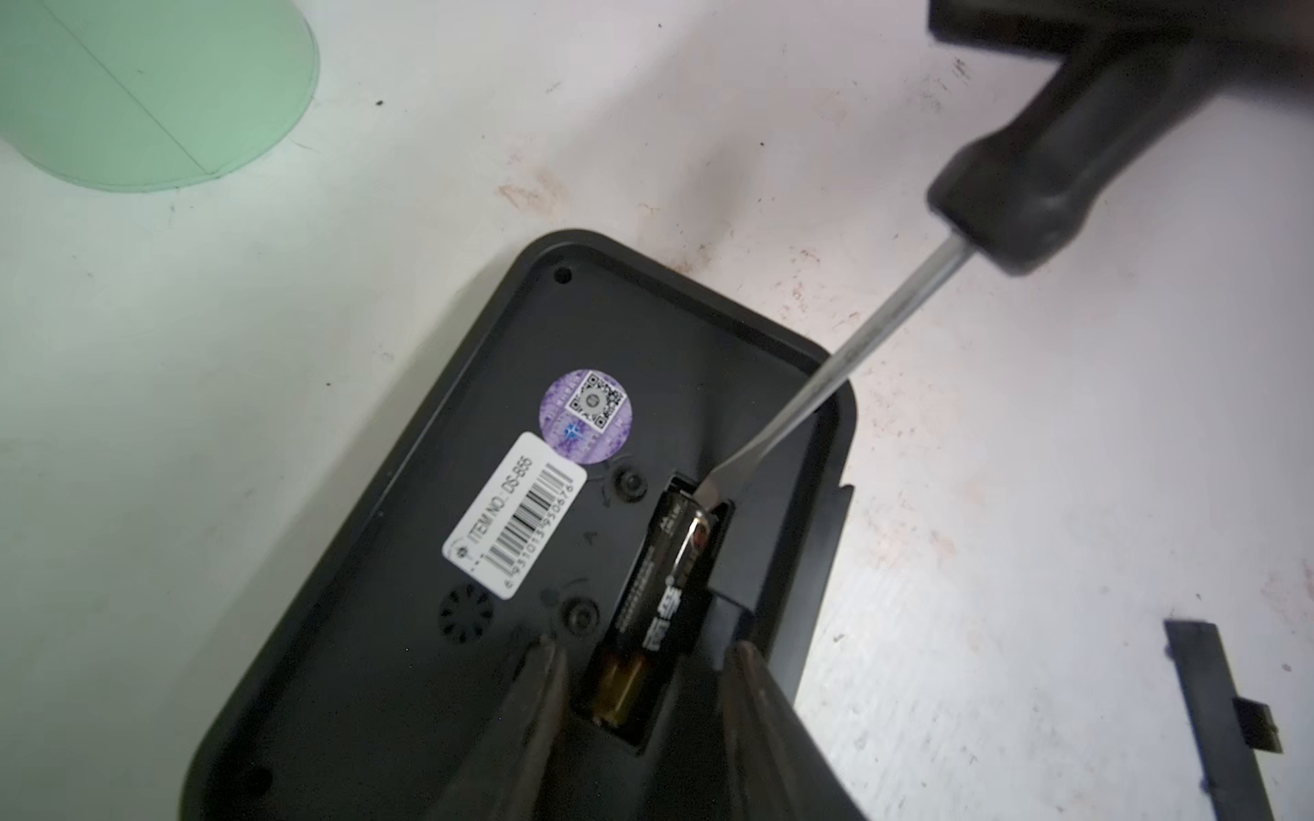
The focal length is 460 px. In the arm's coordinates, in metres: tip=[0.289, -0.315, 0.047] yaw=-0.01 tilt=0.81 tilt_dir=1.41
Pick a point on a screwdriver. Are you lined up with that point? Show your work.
Screwdriver: at (1015, 192)
Spot straight below the gripper: (645, 659)
Offset right in the picture ≈ 0.040 m
Offset up in the picture ≈ 0.061 m
Picture right, in the arm's axes = (cos(yaw), sin(yaw)) = (cos(-0.01), sin(-0.01)) = (1.000, -0.010)
Picture up, in the arm's axes = (-sin(yaw), cos(yaw)) = (0.010, 1.000)
Move = offset right × picture right + offset up × picture up = 0.040 × (1.000, -0.010) + 0.061 × (0.010, 1.000) = (0.041, 0.061) m
Target = tip + move = (0.289, -0.315) + (0.041, 0.061) = (0.330, -0.254) m
Length of the move = √(0.041² + 0.061²) = 0.073 m
Lined up (within 0.02 m)? 0.073 ≥ 0.02, so no
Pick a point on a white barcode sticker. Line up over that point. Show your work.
White barcode sticker: at (495, 545)
Spot straight below the gripper: (645, 659)
Offset right in the picture ≈ -0.034 m
Offset up in the picture ≈ 0.022 m
Picture right, in the arm's axes = (cos(yaw), sin(yaw)) = (cos(-0.01), sin(-0.01)) = (1.000, -0.010)
Picture up, in the arm's axes = (-sin(yaw), cos(yaw)) = (0.010, 1.000)
Move = offset right × picture right + offset up × picture up = -0.034 × (1.000, -0.010) + 0.022 × (0.010, 1.000) = (-0.034, 0.022) m
Target = tip + move = (0.289, -0.315) + (-0.034, 0.022) = (0.255, -0.293) m
Length of the move = √((-0.034)² + 0.022²) = 0.040 m
Lined up to begin with (within 0.02 m)? 0.040 ≥ 0.02, so no
